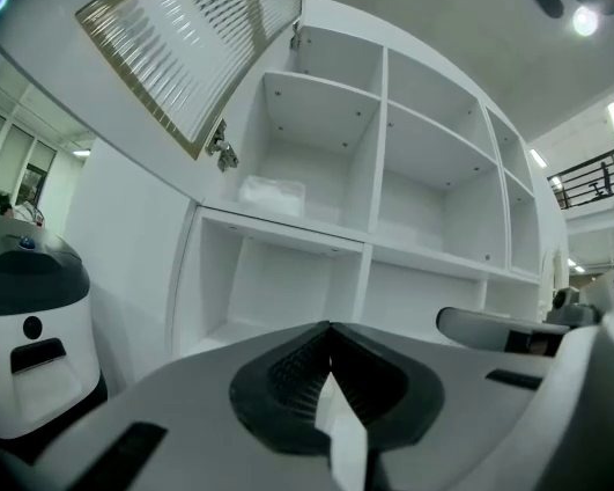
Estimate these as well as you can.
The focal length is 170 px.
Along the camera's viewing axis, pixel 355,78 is 47.3 centimeters out.
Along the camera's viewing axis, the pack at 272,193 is 27.0 centimeters out.
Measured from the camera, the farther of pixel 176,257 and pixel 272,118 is pixel 272,118.
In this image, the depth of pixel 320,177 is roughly 52.5 centimeters.
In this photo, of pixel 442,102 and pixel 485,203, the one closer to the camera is pixel 485,203.
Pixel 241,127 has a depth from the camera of 30.4 centimeters.
